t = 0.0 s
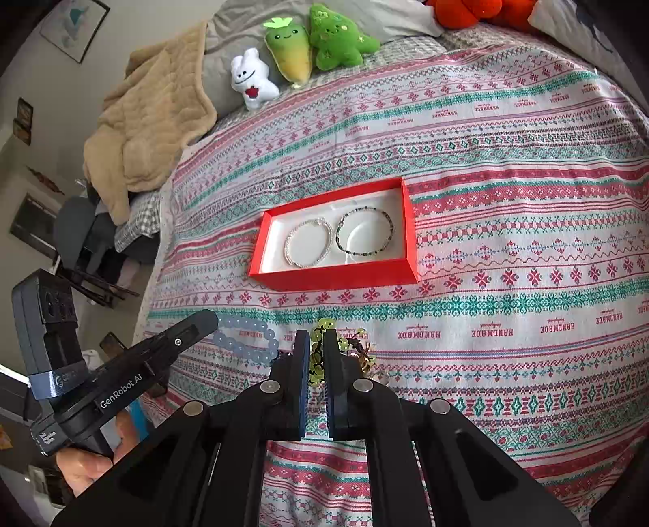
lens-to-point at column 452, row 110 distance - 276 mm
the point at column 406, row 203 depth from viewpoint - 223 mm
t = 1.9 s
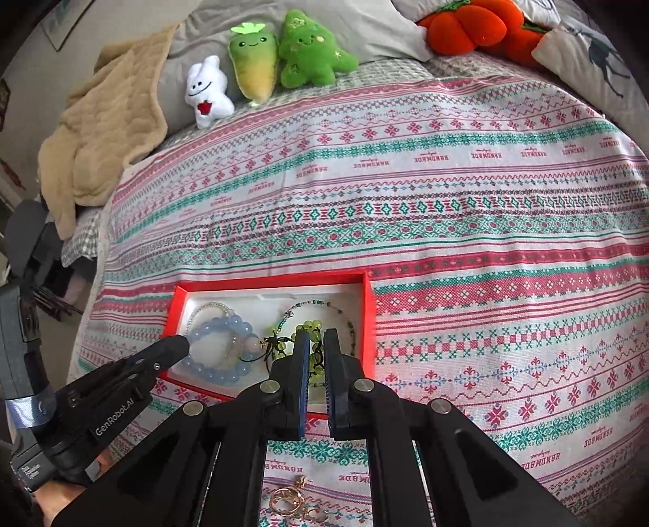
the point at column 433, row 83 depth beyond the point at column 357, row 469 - 124 mm
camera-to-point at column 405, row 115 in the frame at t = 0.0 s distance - 316 mm
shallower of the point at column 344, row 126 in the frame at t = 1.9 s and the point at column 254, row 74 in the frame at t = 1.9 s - the point at column 344, row 126 in the frame at t = 1.9 s
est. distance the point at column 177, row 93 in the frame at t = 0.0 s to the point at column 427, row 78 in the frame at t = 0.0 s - 859 mm
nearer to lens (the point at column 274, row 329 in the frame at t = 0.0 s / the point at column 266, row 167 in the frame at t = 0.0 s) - the point at column 274, row 329 in the frame at t = 0.0 s
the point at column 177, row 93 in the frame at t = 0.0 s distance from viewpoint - 636 mm
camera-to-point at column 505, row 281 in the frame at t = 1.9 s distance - 162 mm
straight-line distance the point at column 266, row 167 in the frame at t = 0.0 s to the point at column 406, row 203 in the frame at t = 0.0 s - 328 mm
